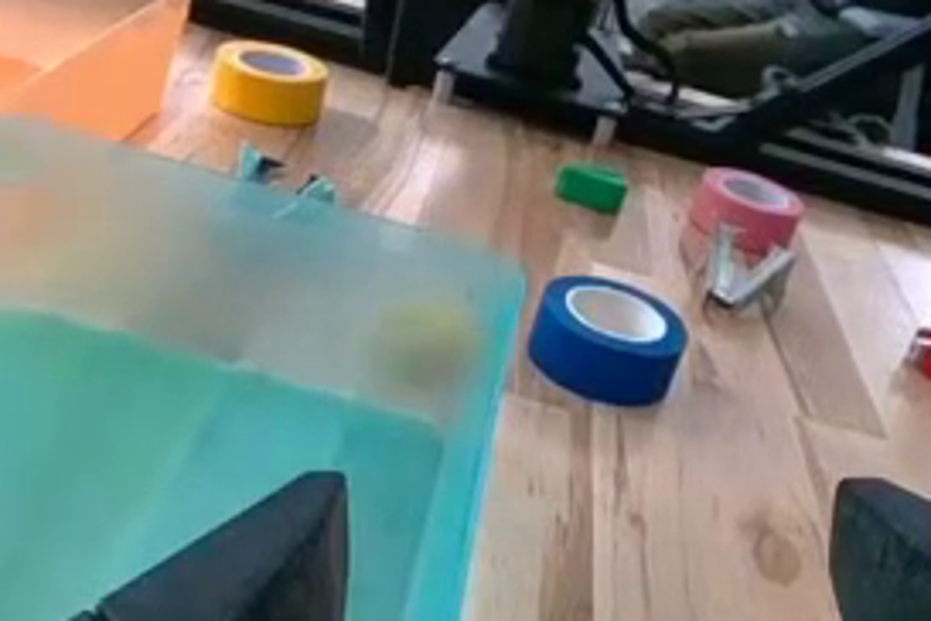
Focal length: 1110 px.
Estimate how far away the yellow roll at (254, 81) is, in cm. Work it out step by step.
True size ~ 5.7 cm
Endpoints: (212, 74), (323, 94)
Size in the image = sqrt((323 - 212)**2 + (94 - 74)**2) = 113 px
Distance = focal length * true size / size in the image = 1110 * 5.7 / 113 = 56.0 cm
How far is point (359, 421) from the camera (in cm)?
36.3
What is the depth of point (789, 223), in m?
0.57
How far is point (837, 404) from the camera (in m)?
0.46
